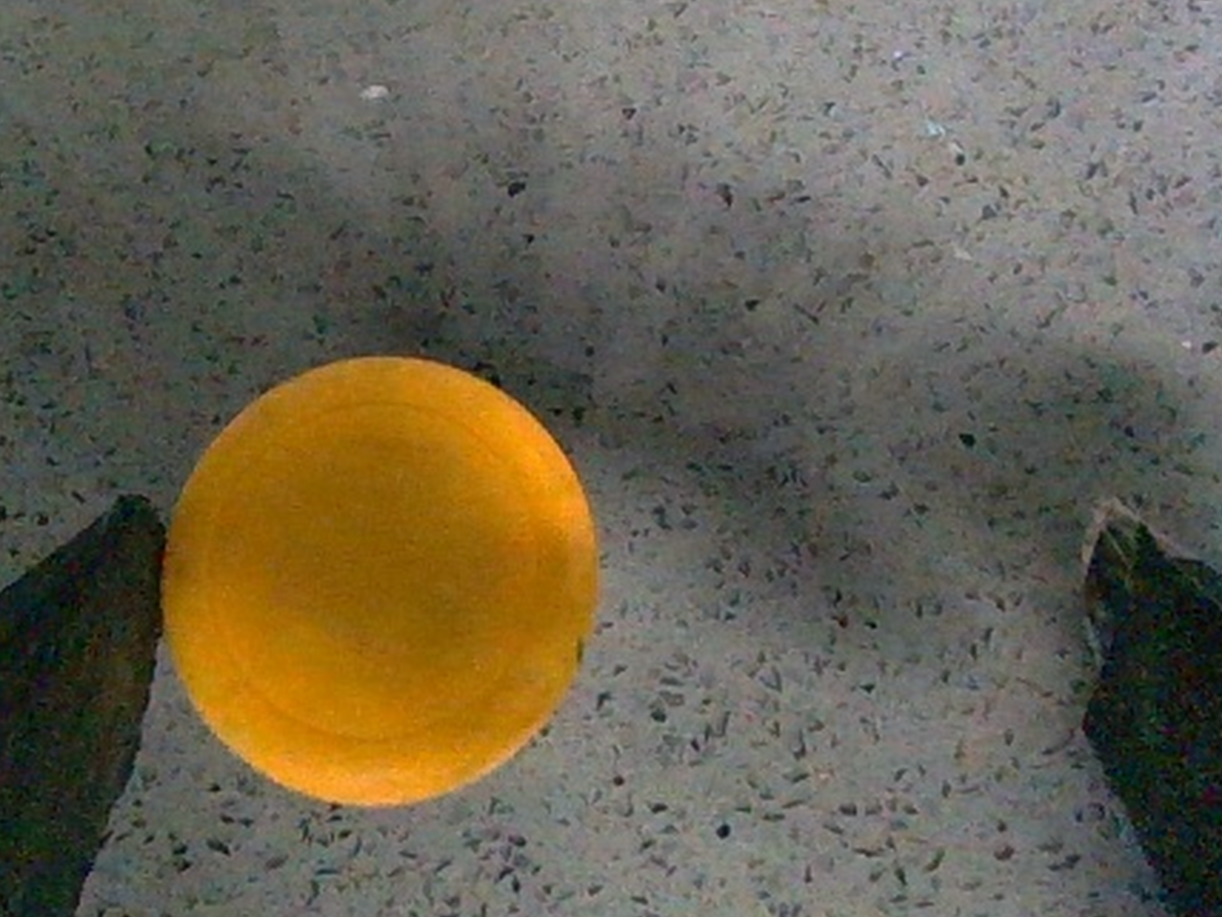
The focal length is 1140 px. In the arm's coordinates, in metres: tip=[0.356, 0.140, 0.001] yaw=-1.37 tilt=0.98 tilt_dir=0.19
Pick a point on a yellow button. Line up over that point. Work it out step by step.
Yellow button: at (381, 578)
Spot straight below the gripper: (615, 545)
Gap right in the image ~ -0.020 m
Gap up in the image ~ -0.004 m
Image right, in the arm's axes = (cos(yaw), sin(yaw)) = (cos(-1.37), sin(-1.37)) = (0.199, -0.980)
Image up, in the arm's axes = (-sin(yaw), cos(yaw)) = (0.980, 0.199)
Move = gap right * image right + gap up * image up = -0.020 * (0.199, -0.980) + (-0.004) * (0.980, 0.199) = (-0.008, 0.019) m
Target = tip + move = (0.356, 0.140) + (-0.008, 0.019) = (0.348, 0.159) m
Distance to move = sqrt((-0.008)**2 + 0.019**2) = 0.021 m
Lined up already (within 0.02 m)? 0.021 >= 0.02, so no
